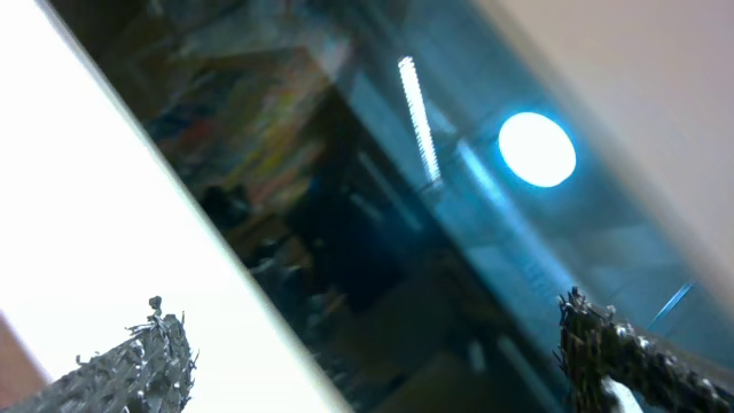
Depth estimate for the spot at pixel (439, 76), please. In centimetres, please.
The distance between the lens and the spot at pixel (439, 76) is 127.2 cm.
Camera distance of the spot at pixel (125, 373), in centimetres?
From the lens, the spot at pixel (125, 373) is about 7.4 cm away.
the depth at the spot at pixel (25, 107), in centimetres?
The spot at pixel (25, 107) sits 75.5 cm from the camera.
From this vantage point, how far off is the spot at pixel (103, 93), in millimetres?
Seen from the camera, the spot at pixel (103, 93) lies at a depth of 789 mm.
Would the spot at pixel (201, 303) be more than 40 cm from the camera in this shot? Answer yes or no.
Yes
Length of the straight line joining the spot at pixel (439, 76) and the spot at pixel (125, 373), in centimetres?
The estimated distance from the spot at pixel (125, 373) to the spot at pixel (439, 76) is 132.6 cm.
